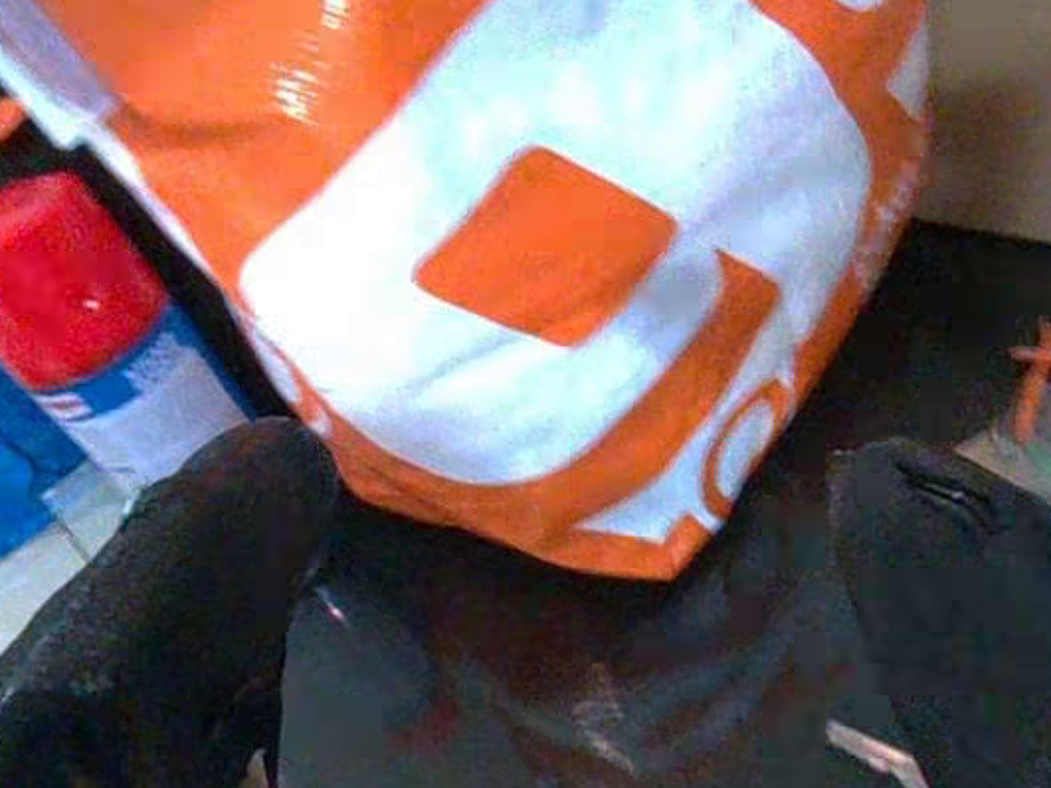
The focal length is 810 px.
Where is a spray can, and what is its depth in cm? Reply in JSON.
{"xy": [36, 270], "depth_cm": 25.8}
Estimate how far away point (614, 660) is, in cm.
31.6
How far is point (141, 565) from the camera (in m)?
0.067
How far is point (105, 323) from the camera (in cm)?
27.6
